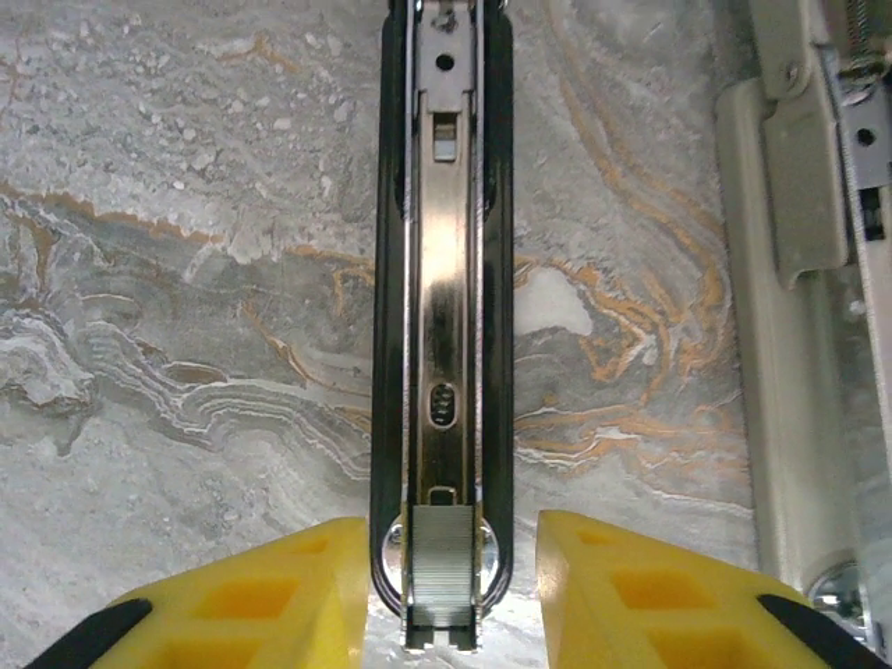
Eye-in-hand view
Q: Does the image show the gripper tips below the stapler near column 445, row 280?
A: yes
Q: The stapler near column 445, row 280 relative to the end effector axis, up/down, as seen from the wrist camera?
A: up 3.4cm
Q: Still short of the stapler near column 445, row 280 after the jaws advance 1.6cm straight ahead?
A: yes
